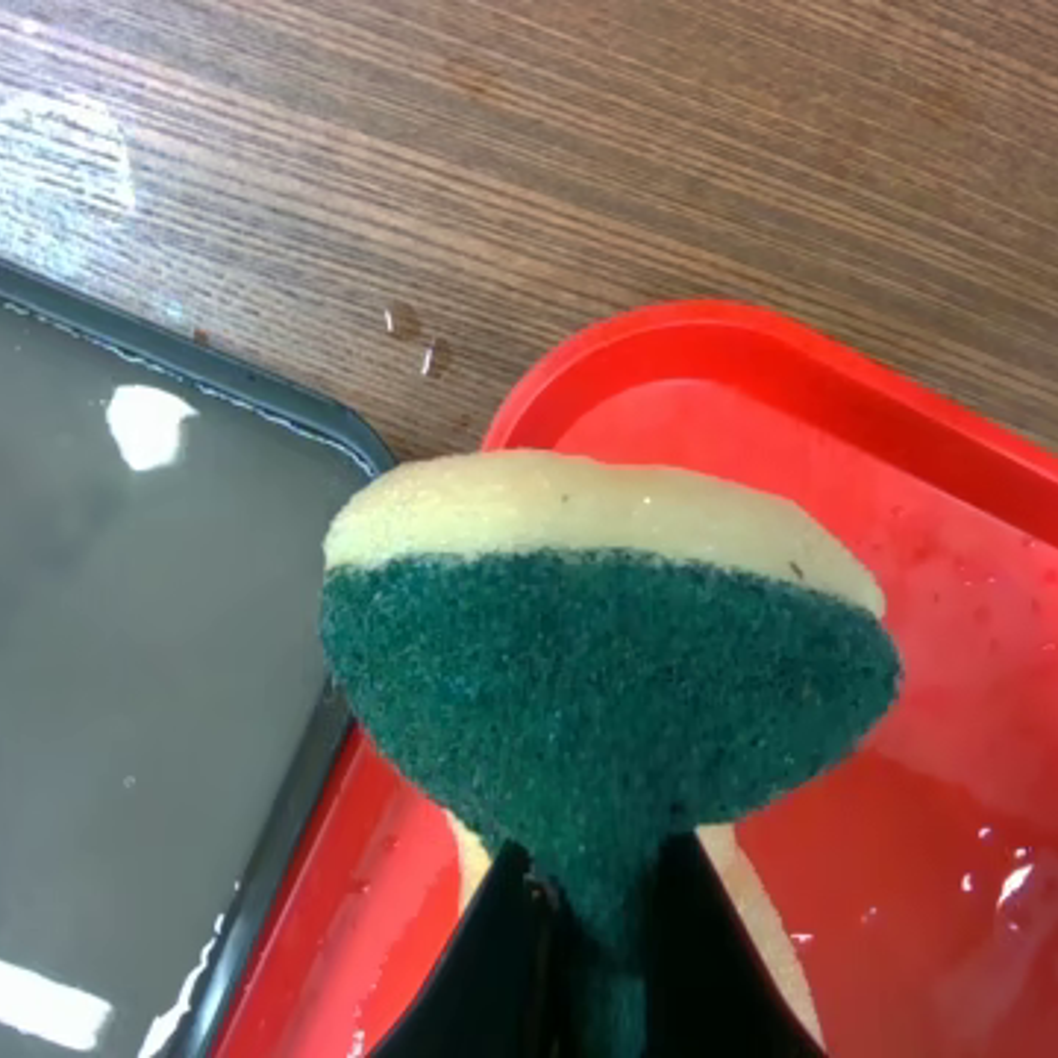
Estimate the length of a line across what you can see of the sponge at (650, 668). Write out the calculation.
Actual span ≈ 4.4 cm
Opposite edges: (448, 807), (835, 541)
Span in the image = √((835 - 448)² + (807 - 541)²) = 470 px
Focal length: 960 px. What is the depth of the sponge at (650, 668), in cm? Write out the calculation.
Depth = focal length · actual span / span in the image = 960 · 4.4 / 470 = 9.0 cm
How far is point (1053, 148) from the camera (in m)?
0.223
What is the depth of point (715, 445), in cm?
21.2
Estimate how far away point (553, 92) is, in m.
0.207
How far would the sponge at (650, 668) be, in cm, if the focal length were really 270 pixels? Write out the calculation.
Depth = focal length · actual span / span in the image = 270 · 4.4 / 470 = 2.5 cm
